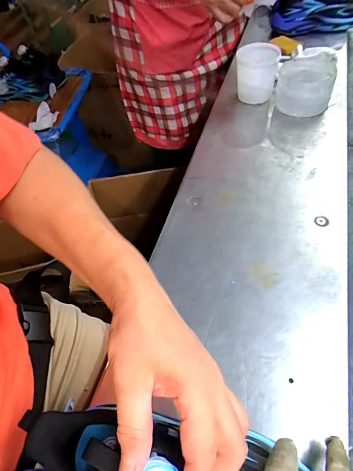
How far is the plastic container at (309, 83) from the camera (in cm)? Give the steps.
Endpoints: (304, 52), (304, 118)
Actual span ≈ 11.6 cm
Span in pixels = 118 − 52 = 66 px
Focal length ≈ 310 px
Depth = focal length × actual span ÷ span in pixels = 310 × 11.6 ÷ 66 = 54.5 cm
